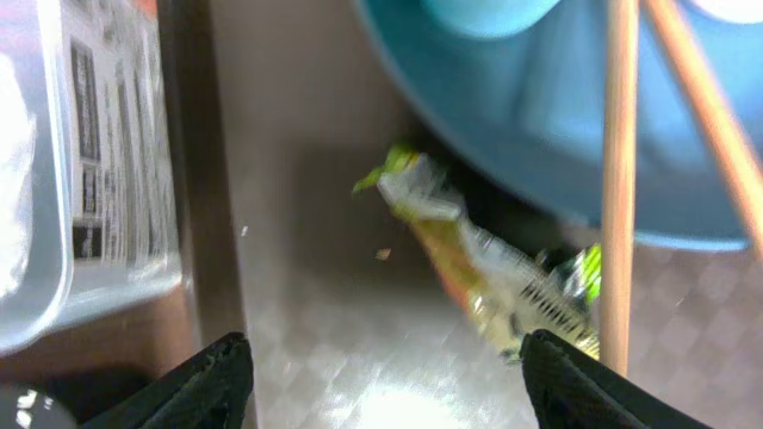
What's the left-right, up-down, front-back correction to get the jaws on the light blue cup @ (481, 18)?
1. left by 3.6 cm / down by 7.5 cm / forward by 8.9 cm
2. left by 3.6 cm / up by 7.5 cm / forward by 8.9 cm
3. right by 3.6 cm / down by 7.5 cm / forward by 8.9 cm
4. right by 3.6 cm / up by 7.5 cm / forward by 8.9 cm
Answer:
4
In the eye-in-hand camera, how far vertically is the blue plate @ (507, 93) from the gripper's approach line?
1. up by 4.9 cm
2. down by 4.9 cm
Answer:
1
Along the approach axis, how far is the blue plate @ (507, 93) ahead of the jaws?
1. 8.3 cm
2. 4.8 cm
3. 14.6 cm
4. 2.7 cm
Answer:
1
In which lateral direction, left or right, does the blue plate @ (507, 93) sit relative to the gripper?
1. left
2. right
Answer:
2
